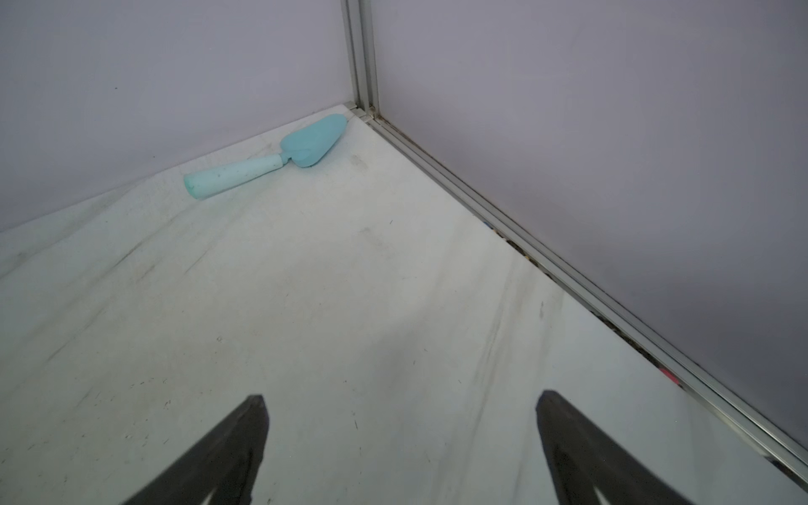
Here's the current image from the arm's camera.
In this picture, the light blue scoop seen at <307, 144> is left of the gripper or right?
Left.
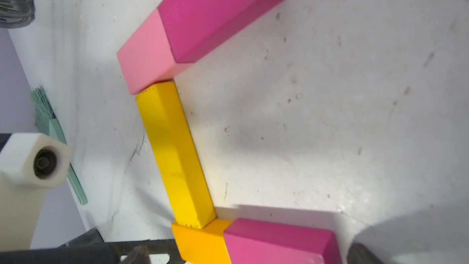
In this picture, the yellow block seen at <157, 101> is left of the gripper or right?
Left.
